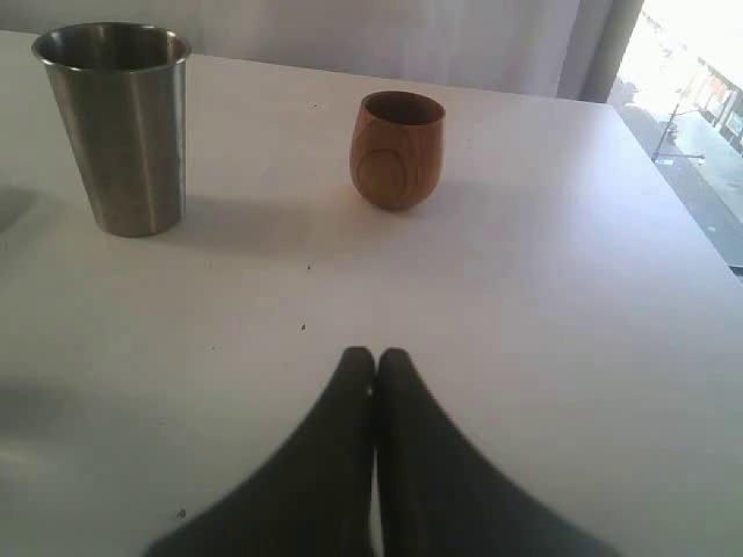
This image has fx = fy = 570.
- the wooden cup est. width: 70 millimetres.
- the wooden cup z distance from camera: 416 millimetres.
- the steel tumbler at (116, 128) → the wooden cup at (397, 150) length: 186 millimetres.
